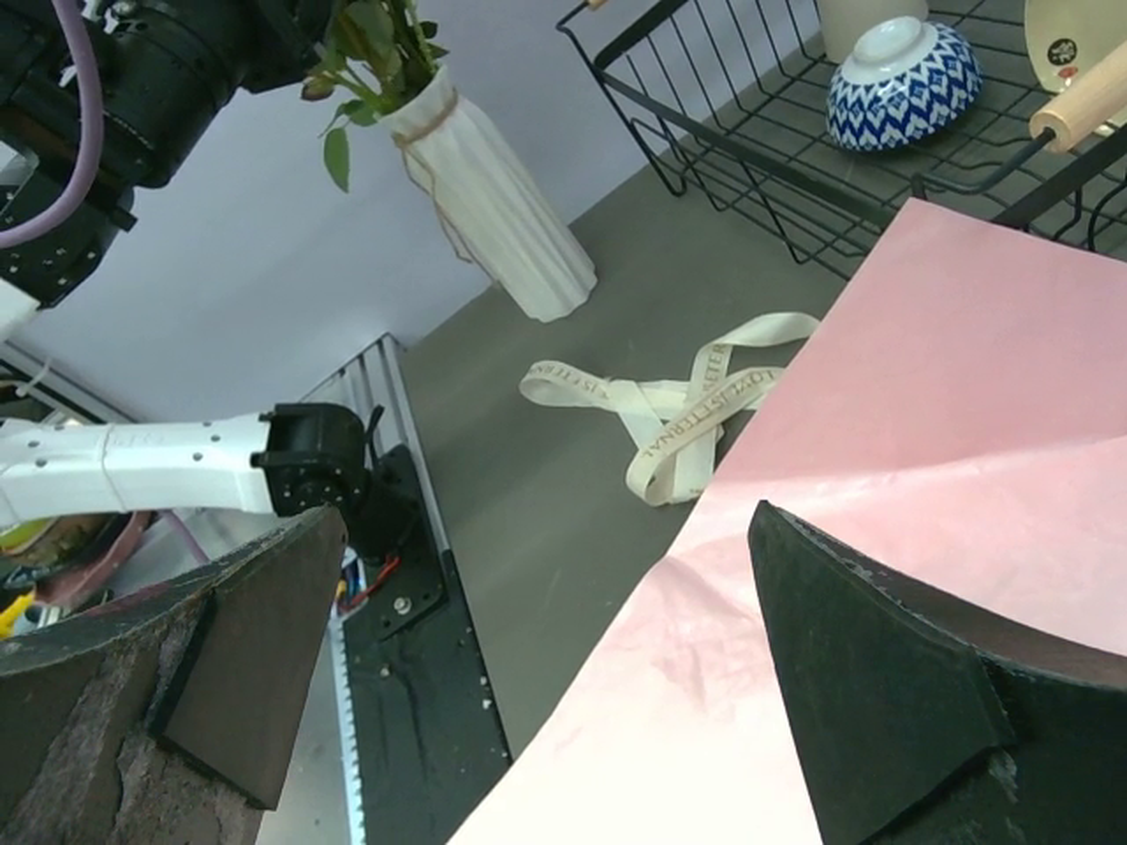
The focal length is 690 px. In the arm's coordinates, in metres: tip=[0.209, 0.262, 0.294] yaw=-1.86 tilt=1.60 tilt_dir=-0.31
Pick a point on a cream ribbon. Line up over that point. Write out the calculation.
Cream ribbon: pixel (671, 418)
Spot straight below the gripper: (829, 804)
Error right in the image: about -0.047 m
Error up in the image: about 0.270 m
Image right, in the arm's axes = (cos(yaw), sin(yaw)) = (cos(-1.86), sin(-1.86)) = (-0.285, -0.958)
Image up, in the arm's axes = (-sin(yaw), cos(yaw)) = (0.958, -0.285)
Move = error right * image right + error up * image up = -0.047 * (-0.285, -0.958) + 0.270 * (0.958, -0.285) = (0.272, -0.032) m
Target = tip + move = (0.209, 0.262) + (0.272, -0.032) = (0.481, 0.230) m
Distance to move = sqrt(0.272^2 + (-0.032)^2) = 0.274 m
Lined up before moving (within 0.02 m)? 0.274 >= 0.02, so no
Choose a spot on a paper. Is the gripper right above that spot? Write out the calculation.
Paper: pixel (944, 430)
Spot straight below the gripper: (829, 804)
Error right in the image: about 0.113 m
Error up in the image: about 0.162 m
Image right, in the arm's axes = (cos(yaw), sin(yaw)) = (cos(-1.86), sin(-1.86)) = (-0.285, -0.958)
Image up, in the arm's axes = (-sin(yaw), cos(yaw)) = (0.958, -0.285)
Move = error right * image right + error up * image up = 0.113 * (-0.285, -0.958) + 0.162 * (0.958, -0.285) = (0.123, -0.154) m
Target = tip + move = (0.209, 0.262) + (0.123, -0.154) = (0.332, 0.108) m
Distance to move = sqrt(0.123^2 + (-0.154)^2) = 0.197 m
Lined up (within 0.02 m)? 0.197 >= 0.02, so no
